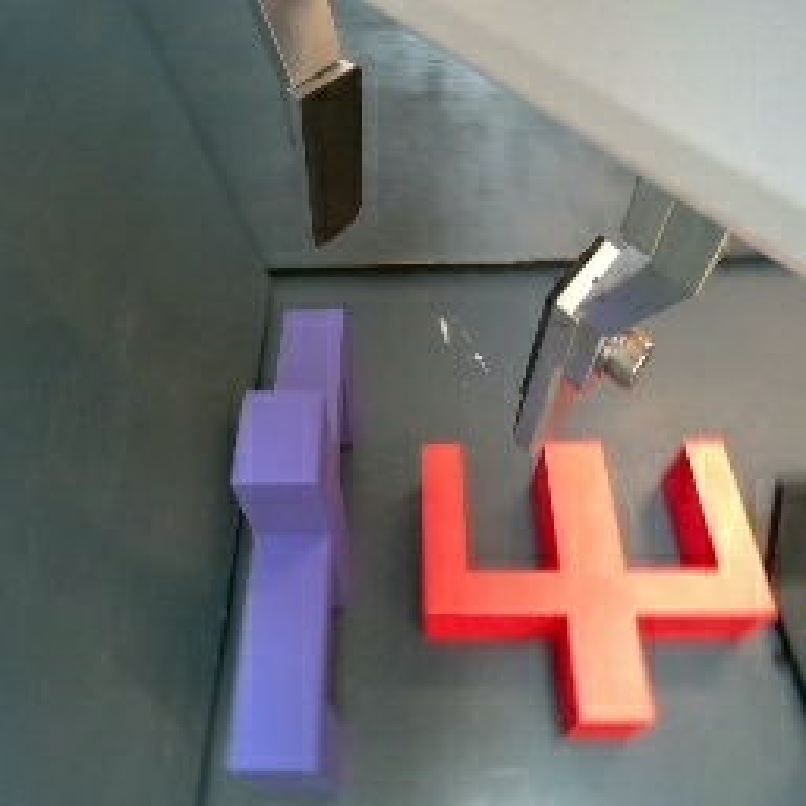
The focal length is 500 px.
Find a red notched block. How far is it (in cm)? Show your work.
Position in the image: (596, 612)
Endpoints: (422, 592), (765, 584)
Apparent size = sqrt((765 - 422)^2 + (592 - 584)^2) = 343 px
Real size ≈ 15.4 cm
Distance from the camera = focal length * real size / apparent size = 500 * 15.4 / 343 = 22.4 cm
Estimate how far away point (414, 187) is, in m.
0.339
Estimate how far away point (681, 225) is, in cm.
8.6
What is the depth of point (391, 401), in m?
0.307
